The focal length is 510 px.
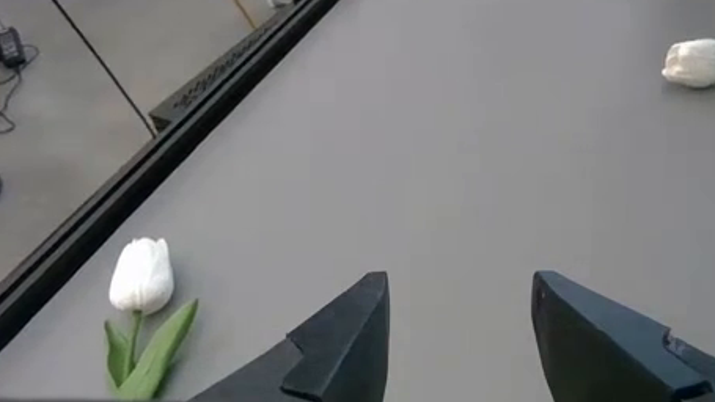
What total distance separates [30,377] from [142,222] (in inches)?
4.55

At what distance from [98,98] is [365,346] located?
2.38 m

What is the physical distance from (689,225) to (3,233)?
1935 millimetres

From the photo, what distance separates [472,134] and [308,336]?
1.069 ft

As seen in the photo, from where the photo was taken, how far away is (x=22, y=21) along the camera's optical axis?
2790mm

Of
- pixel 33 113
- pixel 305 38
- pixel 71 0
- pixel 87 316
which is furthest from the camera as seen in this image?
pixel 71 0

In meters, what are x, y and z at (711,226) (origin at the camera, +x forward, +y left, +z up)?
(0.286, -0.215, -0.016)

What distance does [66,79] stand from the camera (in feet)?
7.63

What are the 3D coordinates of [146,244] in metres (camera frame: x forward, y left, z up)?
(0.326, 0.128, -0.027)

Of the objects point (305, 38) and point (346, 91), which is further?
point (305, 38)

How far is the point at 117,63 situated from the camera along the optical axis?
2.34 meters

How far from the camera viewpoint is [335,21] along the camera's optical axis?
1.737 feet

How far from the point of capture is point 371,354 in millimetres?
84

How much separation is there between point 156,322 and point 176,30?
242.3 centimetres

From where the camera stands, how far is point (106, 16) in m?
2.69

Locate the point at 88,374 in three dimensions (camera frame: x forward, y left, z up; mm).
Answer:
(297, 149, -97)

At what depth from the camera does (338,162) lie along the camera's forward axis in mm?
383

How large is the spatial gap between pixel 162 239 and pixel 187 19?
2470 mm

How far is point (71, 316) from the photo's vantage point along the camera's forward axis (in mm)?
328

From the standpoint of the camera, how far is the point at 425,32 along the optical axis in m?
0.49

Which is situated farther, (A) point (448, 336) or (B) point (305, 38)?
(B) point (305, 38)

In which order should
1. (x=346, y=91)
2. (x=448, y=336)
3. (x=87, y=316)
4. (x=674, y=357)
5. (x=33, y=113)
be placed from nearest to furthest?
1. (x=674, y=357)
2. (x=448, y=336)
3. (x=87, y=316)
4. (x=346, y=91)
5. (x=33, y=113)

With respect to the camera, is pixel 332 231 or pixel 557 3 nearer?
pixel 332 231
